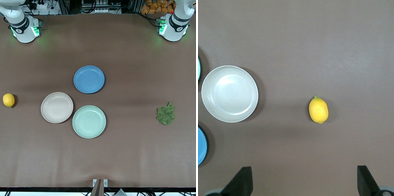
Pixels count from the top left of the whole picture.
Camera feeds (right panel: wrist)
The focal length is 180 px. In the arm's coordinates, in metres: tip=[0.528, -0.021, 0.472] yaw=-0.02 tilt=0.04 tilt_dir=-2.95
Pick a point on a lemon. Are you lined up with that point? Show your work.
Lemon: at (318, 109)
Spot straight below the gripper: (317, 105)
Gap right in the image ≈ 0.005 m
Gap up in the image ≈ -0.013 m
Image right, in the arm's axes = (cos(yaw), sin(yaw)) = (cos(-0.02), sin(-0.02)) = (1.000, -0.020)
Image up, in the arm's axes = (-sin(yaw), cos(yaw)) = (0.020, 1.000)
Move = gap right * image right + gap up * image up = 0.005 * (1.000, -0.020) + (-0.013) * (0.020, 1.000) = (0.005, -0.013) m
Target = tip + move = (0.528, -0.021) + (0.005, -0.013) = (0.533, -0.034) m
Distance to move = sqrt(0.005^2 + (-0.013)^2) = 0.014 m
Lined up (within 0.02 m)? 0.014 < 0.02, so yes
